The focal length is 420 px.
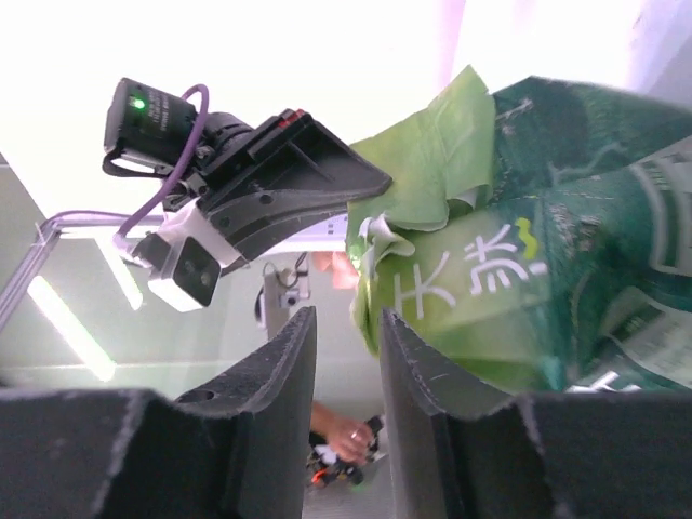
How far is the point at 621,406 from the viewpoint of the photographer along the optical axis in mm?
33

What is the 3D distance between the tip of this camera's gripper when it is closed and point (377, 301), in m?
0.066

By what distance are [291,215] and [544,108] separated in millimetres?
172

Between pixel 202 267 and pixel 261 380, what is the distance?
244 millimetres

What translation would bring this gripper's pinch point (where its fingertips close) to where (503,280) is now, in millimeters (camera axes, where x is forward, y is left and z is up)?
(47, -72, 8)

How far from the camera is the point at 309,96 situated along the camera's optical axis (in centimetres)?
83.9

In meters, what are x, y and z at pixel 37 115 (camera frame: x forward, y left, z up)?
(0.845, 0.634, 0.297)

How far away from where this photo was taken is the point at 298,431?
0.098 m

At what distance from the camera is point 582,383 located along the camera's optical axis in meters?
0.195

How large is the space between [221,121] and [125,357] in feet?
7.561

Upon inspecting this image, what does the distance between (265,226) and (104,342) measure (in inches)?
91.91

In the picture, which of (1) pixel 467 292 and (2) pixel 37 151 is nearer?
(1) pixel 467 292

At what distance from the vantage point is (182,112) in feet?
1.059

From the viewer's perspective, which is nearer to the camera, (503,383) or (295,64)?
(503,383)

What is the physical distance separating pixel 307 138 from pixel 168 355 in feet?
7.512

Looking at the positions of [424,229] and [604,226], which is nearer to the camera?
[604,226]

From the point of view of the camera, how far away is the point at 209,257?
31.4 centimetres

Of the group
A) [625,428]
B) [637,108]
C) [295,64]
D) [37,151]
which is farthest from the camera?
[37,151]

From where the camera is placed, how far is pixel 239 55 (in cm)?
77.2

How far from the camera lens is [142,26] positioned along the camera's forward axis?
28.63 inches

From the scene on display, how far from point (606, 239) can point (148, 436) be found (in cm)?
20.5

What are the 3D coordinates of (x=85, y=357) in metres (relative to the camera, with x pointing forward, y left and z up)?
(2.177, 1.378, -0.494)

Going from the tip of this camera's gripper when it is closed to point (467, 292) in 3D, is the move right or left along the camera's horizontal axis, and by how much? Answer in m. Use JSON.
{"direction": "right", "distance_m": 0.057}

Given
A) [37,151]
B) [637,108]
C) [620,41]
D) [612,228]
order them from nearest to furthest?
[612,228] < [637,108] < [620,41] < [37,151]

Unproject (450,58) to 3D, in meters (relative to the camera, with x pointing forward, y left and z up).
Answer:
(0.789, -0.187, 0.382)

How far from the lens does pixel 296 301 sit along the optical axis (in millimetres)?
1264

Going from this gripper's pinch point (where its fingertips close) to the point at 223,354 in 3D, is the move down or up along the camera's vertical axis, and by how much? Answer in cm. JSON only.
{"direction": "down", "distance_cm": 48.7}
